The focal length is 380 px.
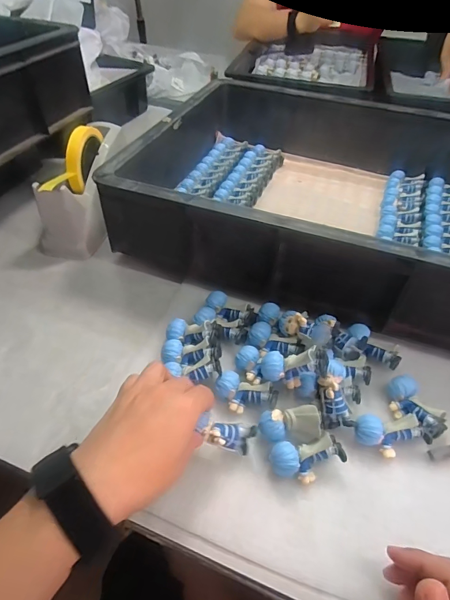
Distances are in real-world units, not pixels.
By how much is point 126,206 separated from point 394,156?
481 millimetres

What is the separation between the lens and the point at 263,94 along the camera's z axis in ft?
2.17

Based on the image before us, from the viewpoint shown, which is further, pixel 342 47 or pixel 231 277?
pixel 342 47

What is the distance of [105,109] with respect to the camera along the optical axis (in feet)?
2.53

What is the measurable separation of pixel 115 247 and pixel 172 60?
78.6 cm

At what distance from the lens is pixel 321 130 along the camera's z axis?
674 millimetres

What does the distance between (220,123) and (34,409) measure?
0.58 metres

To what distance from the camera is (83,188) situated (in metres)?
0.53

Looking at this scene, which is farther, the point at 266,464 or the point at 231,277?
the point at 231,277

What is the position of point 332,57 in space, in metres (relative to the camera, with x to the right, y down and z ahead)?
(0.289, -0.649, 1.019)

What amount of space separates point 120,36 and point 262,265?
0.91 metres

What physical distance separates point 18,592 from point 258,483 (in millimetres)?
192

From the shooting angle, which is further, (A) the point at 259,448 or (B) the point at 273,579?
(A) the point at 259,448

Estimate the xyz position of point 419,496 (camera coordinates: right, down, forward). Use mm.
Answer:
(168, 169, 327)

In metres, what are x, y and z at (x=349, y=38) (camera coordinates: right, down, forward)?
(0.347, -0.725, 1.054)

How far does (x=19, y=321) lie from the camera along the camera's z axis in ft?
1.46

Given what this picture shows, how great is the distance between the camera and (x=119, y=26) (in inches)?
38.45

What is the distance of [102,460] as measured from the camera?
0.23 meters

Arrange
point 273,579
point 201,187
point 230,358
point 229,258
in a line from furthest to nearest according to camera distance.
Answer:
1. point 201,187
2. point 229,258
3. point 230,358
4. point 273,579

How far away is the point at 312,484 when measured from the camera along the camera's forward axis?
1.083 feet

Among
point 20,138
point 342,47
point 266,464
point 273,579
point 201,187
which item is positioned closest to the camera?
point 273,579

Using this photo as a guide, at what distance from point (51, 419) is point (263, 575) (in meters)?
0.23

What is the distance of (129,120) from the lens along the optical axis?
2.701ft
